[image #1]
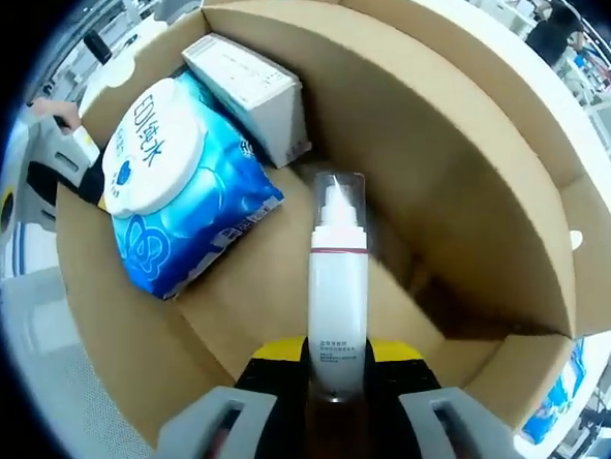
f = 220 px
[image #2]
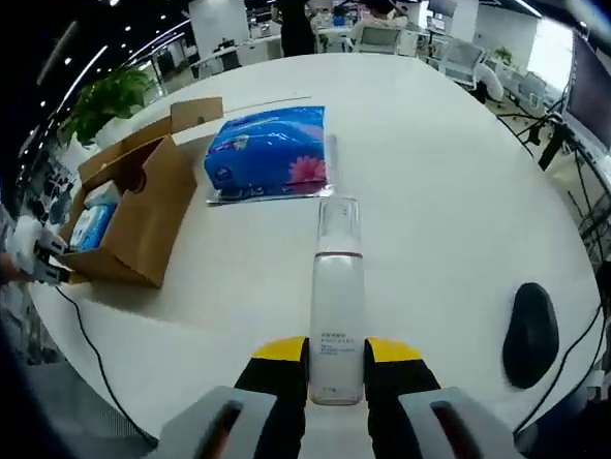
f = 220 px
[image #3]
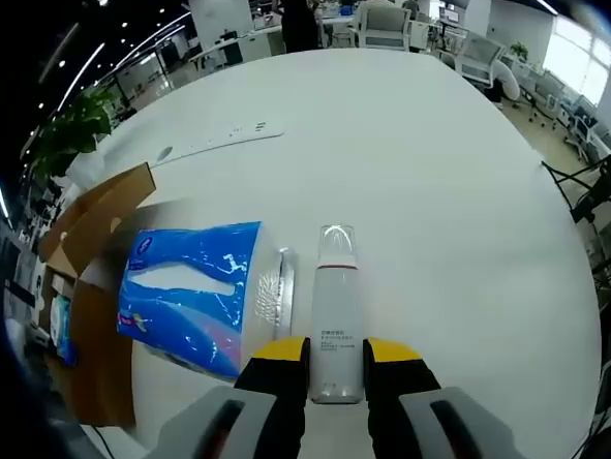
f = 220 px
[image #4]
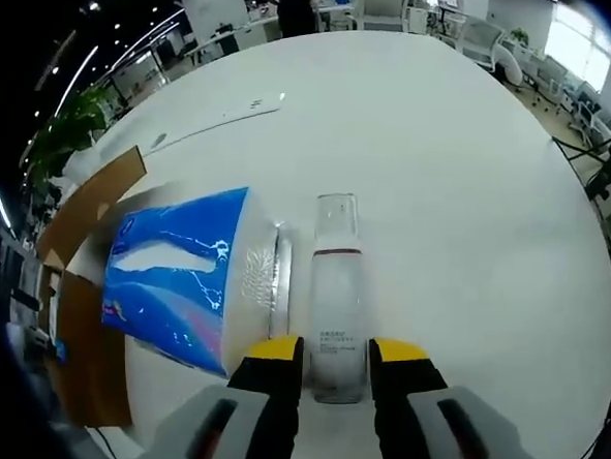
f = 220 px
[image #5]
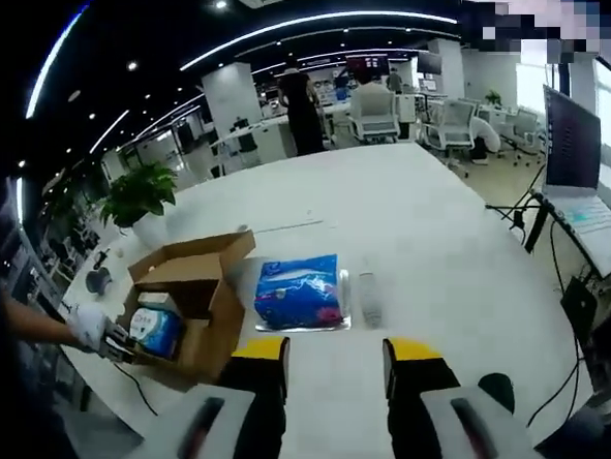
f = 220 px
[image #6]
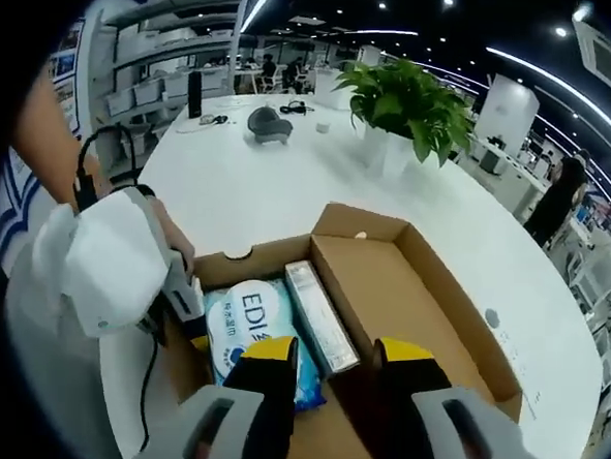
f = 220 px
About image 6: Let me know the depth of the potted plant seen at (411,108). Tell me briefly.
About 38.1 centimetres from the camera.
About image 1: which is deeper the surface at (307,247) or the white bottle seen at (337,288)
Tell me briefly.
the surface at (307,247)
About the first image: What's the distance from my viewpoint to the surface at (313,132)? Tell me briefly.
Depth: 11.6 centimetres.
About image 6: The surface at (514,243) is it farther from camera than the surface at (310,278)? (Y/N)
Y.
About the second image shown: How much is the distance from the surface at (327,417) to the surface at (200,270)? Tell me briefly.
Looks like 17.3 centimetres.
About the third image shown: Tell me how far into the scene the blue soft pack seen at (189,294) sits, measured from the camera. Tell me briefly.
Approximately 11.2 centimetres.
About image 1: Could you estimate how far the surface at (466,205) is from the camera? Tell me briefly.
Maybe 5.6 centimetres.
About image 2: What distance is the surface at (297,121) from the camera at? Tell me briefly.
Approximately 20.6 centimetres.
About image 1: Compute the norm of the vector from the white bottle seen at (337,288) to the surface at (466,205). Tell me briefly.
6.6 centimetres
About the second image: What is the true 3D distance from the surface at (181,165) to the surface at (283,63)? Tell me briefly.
Best guess: 72.7 centimetres.
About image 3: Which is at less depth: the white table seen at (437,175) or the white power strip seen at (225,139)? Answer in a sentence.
That would be the white table.
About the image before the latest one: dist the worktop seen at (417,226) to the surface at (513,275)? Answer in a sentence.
It comes to 24.4 centimetres.
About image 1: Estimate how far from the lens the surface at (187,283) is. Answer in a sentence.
The surface at (187,283) sits about 12.8 centimetres away.
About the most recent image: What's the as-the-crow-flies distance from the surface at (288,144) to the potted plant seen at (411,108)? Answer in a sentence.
I'd say 35.6 centimetres.
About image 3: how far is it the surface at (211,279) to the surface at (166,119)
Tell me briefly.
60.8 centimetres or so.
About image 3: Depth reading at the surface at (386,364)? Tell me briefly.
7.4 centimetres, roughly.
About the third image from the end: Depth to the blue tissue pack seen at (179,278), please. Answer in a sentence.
The camera is 9.1 centimetres from the blue tissue pack seen at (179,278).
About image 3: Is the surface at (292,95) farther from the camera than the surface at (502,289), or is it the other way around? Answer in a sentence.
The surface at (292,95) is the farther one.
